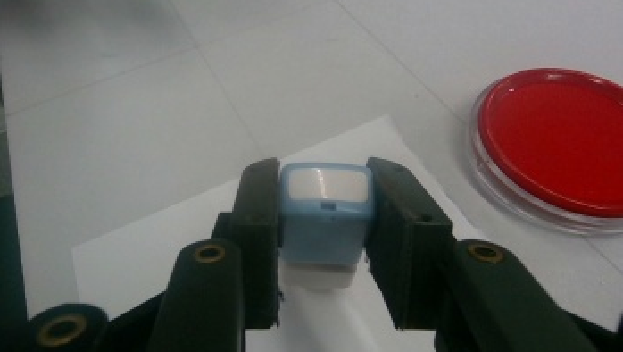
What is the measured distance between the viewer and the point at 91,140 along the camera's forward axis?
0.182m

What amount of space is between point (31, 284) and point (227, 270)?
125 millimetres

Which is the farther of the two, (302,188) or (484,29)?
(484,29)

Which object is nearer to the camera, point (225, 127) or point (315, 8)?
point (225, 127)

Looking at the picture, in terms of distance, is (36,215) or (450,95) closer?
(36,215)

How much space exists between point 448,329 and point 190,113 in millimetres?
159

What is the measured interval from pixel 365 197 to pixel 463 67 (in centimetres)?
15.1

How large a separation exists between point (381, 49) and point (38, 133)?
0.607 feet

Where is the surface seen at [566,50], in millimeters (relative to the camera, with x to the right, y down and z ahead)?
(138, -68, 216)

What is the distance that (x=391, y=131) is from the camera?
185 mm

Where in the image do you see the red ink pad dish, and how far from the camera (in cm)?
(577, 143), 16.5 cm

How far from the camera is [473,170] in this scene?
0.569 feet

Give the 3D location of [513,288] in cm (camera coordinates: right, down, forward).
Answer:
(3.1, 1.8, 6.2)

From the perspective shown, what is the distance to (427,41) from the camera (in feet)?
0.724

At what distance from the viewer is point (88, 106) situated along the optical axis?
195 mm

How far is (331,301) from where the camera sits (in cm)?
14.2

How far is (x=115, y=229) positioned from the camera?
0.157 metres

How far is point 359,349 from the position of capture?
0.133 meters
